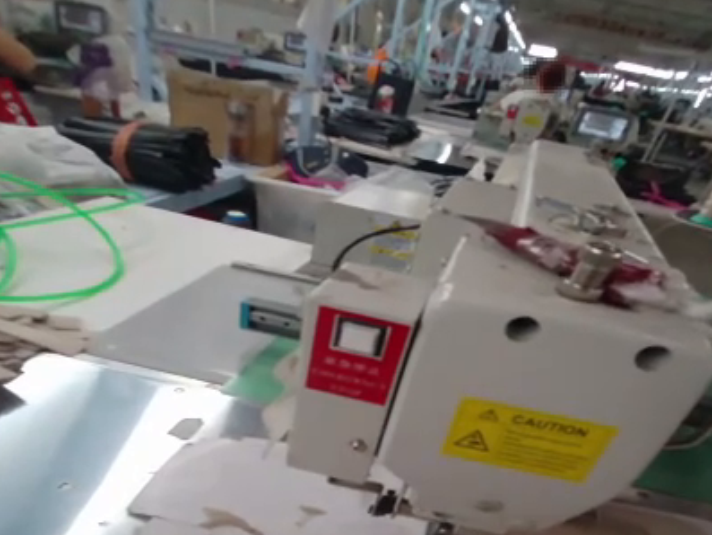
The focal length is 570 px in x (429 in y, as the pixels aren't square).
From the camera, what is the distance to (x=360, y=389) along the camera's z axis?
232 millimetres

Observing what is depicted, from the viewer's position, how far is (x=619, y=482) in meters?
0.208

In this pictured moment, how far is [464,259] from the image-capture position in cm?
26.3

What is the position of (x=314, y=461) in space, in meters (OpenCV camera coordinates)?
(-0.021, 0.123, 0.258)

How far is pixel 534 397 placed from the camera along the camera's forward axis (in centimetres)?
20.4

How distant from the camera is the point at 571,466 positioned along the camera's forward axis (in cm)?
21.1

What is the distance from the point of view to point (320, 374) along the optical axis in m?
0.232

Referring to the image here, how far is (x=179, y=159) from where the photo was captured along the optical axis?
1479 millimetres

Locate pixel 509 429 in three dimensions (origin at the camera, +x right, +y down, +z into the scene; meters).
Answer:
(0.062, 0.084, 0.212)

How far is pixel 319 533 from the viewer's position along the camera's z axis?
0.335 m

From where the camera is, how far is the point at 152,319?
66.9 centimetres
